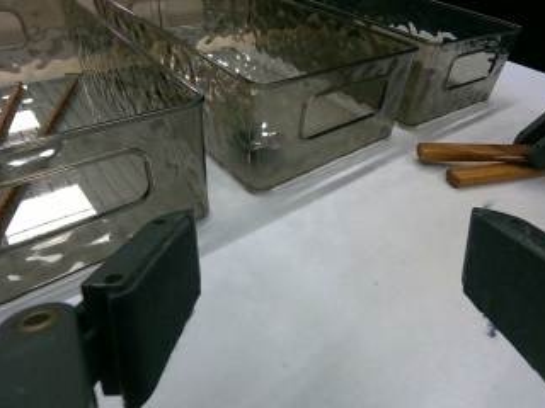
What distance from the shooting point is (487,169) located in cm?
26.9

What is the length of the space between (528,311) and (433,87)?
11.02 inches

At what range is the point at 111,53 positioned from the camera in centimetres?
27.5

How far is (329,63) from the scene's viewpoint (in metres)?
0.359

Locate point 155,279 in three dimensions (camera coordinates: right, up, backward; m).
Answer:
(-0.022, -0.015, -0.074)

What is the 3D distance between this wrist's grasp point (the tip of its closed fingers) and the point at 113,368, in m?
0.068

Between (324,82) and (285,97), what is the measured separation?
0.030 metres

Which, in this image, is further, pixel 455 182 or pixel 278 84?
pixel 455 182

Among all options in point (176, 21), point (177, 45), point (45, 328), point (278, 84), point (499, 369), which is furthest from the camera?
point (176, 21)

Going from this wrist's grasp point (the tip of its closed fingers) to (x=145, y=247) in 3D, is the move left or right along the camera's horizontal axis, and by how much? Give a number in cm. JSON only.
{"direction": "left", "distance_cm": 4.5}

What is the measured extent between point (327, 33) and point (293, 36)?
0.054 meters

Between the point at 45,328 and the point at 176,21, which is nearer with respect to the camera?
the point at 45,328

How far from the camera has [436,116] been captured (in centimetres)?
34.3

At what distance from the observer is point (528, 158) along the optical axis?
26.9 centimetres

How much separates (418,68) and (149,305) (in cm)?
29.7

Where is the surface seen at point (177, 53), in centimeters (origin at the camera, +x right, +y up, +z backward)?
(-6.3, 10.2, -25.5)

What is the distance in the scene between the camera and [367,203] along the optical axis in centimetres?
24.7

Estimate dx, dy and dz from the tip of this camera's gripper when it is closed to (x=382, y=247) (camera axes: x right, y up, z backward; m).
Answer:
(0.046, -0.018, -0.103)

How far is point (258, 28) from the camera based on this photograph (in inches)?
17.15

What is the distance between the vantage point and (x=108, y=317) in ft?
0.214

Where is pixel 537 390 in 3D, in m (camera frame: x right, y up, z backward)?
(0.116, -0.082, -0.151)

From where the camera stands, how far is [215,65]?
220 millimetres

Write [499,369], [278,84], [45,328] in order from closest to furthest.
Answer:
[45,328]
[499,369]
[278,84]

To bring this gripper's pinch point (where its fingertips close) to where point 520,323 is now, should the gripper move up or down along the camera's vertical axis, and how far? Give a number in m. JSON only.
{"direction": "down", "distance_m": 0.019}

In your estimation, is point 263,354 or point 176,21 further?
point 176,21

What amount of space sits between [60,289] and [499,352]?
0.211 meters

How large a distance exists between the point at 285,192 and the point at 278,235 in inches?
1.60
